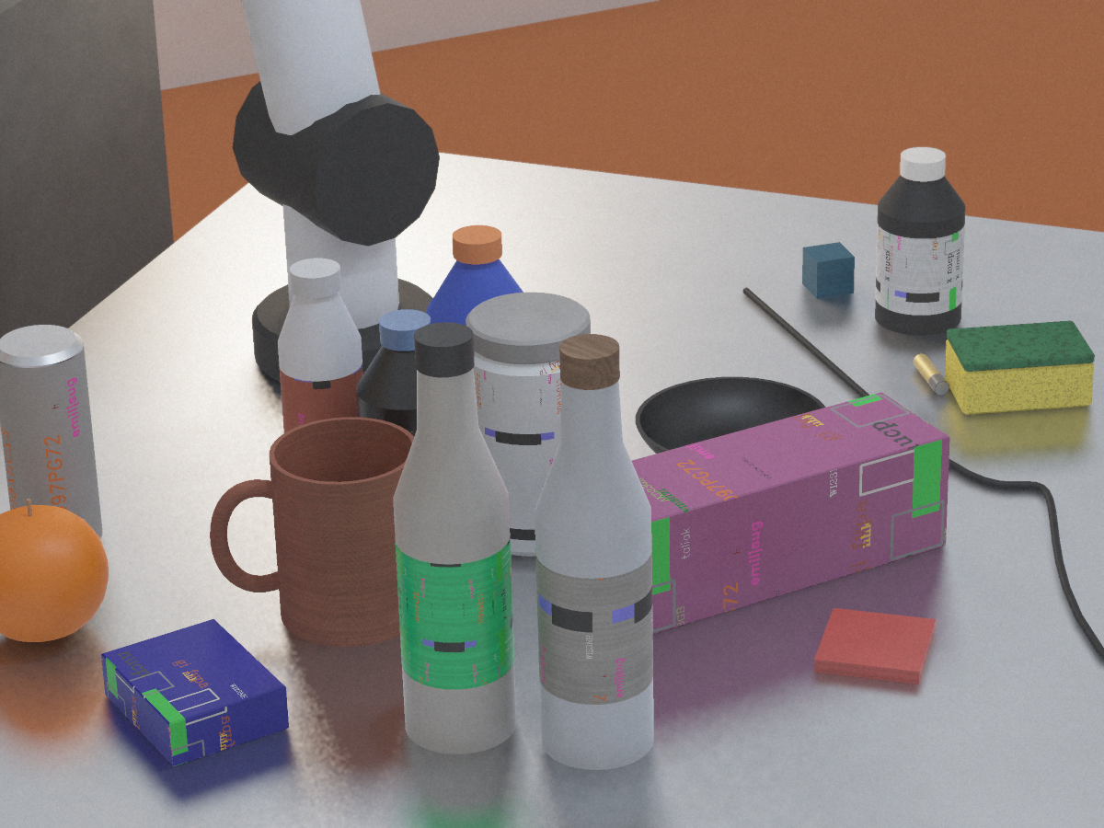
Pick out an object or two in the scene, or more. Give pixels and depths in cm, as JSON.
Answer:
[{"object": "mug", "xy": [327, 529], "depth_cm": 168.6}, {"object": "box", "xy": [791, 506], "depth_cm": 173.6}]

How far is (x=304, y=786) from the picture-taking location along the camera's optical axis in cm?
159.1

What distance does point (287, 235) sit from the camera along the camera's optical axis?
2016mm

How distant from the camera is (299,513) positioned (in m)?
1.69

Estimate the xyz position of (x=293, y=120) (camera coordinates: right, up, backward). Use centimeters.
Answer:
(-16.6, 18.9, -195.5)

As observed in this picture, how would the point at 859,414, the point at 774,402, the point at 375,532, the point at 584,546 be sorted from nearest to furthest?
the point at 584,546
the point at 375,532
the point at 859,414
the point at 774,402

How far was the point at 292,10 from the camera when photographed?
191.0 cm

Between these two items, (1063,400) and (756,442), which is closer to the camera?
(756,442)

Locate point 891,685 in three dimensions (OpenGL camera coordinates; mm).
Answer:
(185, -149, -1667)

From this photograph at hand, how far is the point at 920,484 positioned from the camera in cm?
177.8

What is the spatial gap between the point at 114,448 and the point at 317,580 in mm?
297

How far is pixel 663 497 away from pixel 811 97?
3315mm

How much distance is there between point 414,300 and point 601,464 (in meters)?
0.55

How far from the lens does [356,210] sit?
6.446 feet

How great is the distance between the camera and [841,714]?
164.2 cm

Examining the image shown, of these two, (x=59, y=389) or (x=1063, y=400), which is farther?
(x=1063, y=400)

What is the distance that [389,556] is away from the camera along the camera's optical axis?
67.03 inches

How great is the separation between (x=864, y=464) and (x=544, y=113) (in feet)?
10.56
